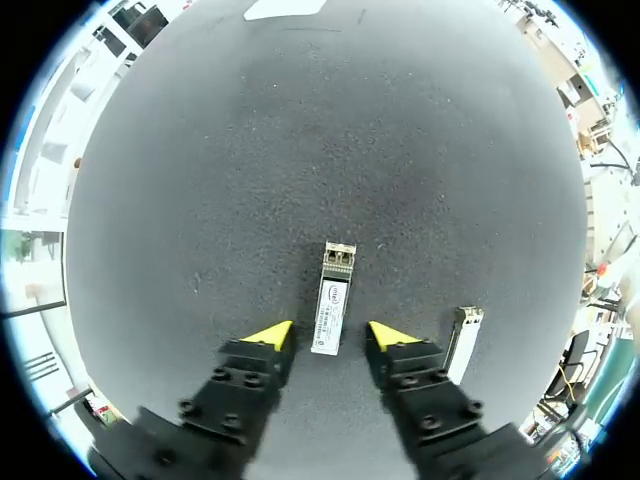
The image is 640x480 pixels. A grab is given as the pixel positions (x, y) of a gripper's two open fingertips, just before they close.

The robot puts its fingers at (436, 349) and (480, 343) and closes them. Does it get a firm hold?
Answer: Yes

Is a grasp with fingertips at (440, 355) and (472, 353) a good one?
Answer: Yes

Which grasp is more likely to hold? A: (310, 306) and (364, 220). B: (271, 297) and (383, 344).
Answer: B

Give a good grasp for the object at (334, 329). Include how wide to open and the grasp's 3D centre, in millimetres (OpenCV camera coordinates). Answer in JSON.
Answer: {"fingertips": [[295, 296], [368, 306]], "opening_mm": 36, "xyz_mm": [1, 28, 100]}

